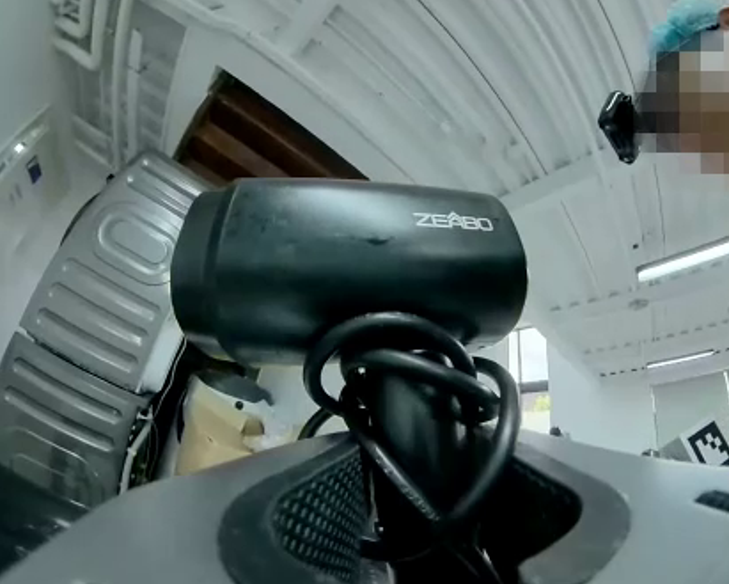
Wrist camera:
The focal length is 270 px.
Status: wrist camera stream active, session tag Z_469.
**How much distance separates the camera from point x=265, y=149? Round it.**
Seen from the camera, point x=265, y=149 lies at a depth of 1.7 m.

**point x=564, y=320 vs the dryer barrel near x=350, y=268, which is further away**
Between point x=564, y=320 and the dryer barrel near x=350, y=268, the one lying at greater depth is point x=564, y=320.

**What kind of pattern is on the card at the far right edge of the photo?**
Black and white blocky squares

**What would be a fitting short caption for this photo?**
Black hair dryer held in a gripper

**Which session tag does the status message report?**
The status message reports session tag Z_469.

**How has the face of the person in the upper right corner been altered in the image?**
It has been pixelated so that it can't be recognised.

